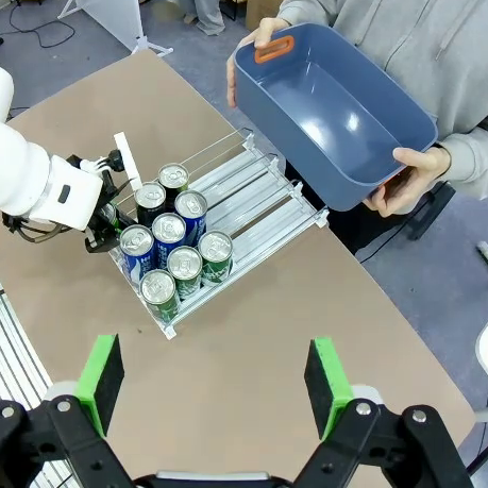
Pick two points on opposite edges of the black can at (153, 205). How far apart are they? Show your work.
Physical size ≈ 4.4 cm
Edges: (136, 205), (164, 205)
Apparent size = 164 - 136 = 28 px
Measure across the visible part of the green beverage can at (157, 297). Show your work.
Physical size ≈ 4.4 cm
Edges: (147, 303), (174, 289)
Apparent size = √((174 - 147)² + (303 - 289)²) = 30 px
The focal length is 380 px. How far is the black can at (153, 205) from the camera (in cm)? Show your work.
Distance from the camera = focal length × physical size / apparent size = 380 × 4.4 / 28 = 59.7 cm
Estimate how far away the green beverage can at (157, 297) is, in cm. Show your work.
Distance from the camera = focal length × physical size / apparent size = 380 × 4.4 / 30 = 55.7 cm
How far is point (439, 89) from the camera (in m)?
0.48
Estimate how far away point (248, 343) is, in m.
0.65
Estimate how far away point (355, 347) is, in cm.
64.4
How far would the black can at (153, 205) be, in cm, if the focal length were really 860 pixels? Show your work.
Distance from the camera = focal length × physical size / apparent size = 860 × 4.4 / 28 = 135.1 cm
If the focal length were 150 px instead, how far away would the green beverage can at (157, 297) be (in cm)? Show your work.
Distance from the camera = focal length × physical size / apparent size = 150 × 4.4 / 30 = 22.0 cm
